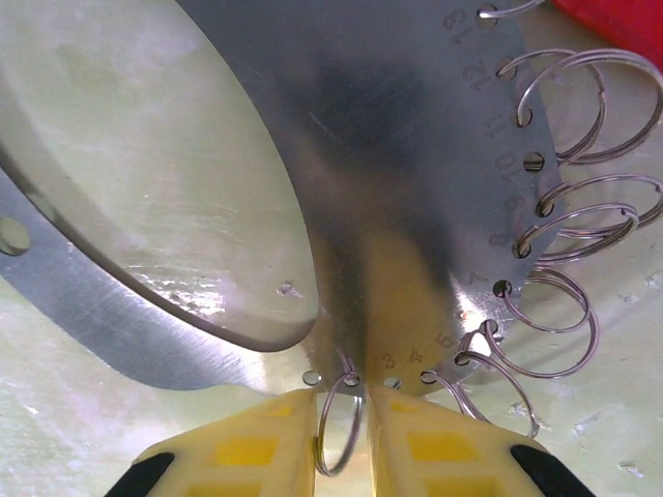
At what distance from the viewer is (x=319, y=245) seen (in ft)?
0.298

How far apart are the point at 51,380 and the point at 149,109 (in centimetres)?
7.2

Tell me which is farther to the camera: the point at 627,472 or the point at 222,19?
the point at 627,472

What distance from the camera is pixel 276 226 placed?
9.1cm

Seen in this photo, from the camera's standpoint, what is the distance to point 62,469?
107mm

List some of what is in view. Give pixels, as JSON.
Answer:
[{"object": "keyring", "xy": [521, 245]}]

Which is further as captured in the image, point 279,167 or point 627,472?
point 627,472

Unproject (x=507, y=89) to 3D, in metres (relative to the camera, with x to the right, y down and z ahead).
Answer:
(0.034, -0.031, 0.079)

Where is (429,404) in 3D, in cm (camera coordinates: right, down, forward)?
(1.9, 3.1, 8.0)

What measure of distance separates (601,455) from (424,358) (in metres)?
0.060

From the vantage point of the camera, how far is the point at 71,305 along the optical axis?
95 millimetres

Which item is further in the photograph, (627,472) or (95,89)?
(627,472)

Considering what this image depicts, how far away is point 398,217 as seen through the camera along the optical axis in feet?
0.288

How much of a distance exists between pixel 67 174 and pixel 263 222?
0.043 m

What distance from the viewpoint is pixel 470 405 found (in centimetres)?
10.2

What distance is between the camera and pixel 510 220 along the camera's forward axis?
3.42 inches

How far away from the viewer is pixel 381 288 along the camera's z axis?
0.093m
